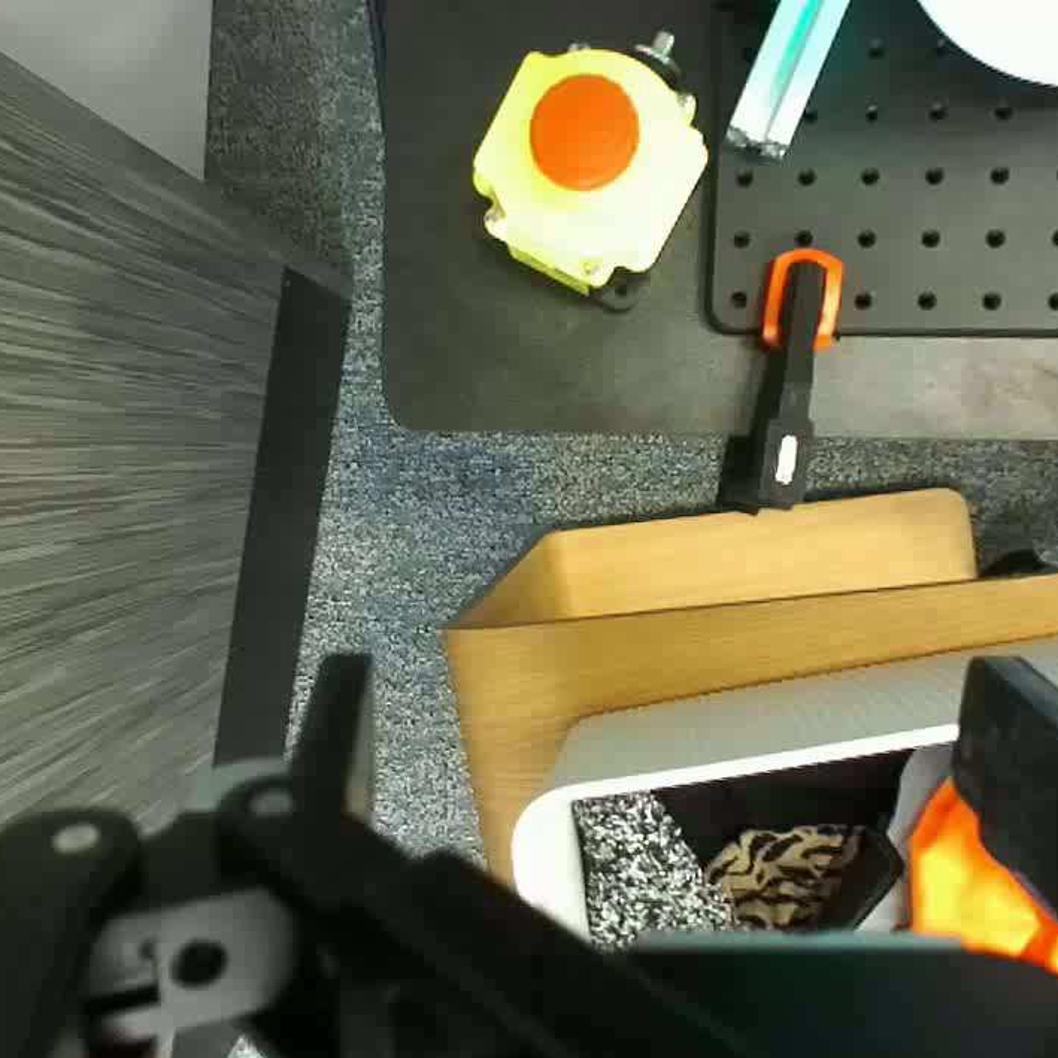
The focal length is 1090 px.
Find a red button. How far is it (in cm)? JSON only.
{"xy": [587, 164], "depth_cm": 45.5}
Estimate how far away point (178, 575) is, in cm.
92.2
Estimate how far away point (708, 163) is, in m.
0.477
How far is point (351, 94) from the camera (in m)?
1.302
